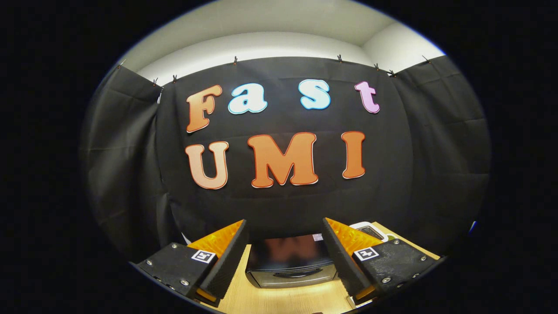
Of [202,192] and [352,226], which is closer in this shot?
[352,226]

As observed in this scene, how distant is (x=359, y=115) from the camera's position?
2.504 feet

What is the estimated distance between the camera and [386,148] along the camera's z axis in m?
0.770

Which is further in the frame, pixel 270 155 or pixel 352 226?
pixel 270 155

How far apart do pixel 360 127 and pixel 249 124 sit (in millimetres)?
660

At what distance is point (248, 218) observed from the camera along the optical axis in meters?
0.734

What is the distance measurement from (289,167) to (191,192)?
0.628 metres

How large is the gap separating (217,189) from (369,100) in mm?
1186

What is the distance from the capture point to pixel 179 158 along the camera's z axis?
2.391 ft

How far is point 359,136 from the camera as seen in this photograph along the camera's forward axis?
30.00 inches

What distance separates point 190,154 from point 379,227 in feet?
4.191

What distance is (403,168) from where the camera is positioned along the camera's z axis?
768 millimetres

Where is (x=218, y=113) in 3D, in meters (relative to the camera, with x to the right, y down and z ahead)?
(-0.379, -0.331, 0.732)

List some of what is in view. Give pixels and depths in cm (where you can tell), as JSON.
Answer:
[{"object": "toaster oven", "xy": [291, 264], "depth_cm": 31.9}, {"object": "bare wooden table", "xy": [283, 298]}]

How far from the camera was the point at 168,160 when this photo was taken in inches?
28.05

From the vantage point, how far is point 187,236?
2.334 ft

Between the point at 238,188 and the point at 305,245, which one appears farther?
the point at 238,188

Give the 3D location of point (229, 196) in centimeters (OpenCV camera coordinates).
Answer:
(-29.2, 21.0, 73.3)
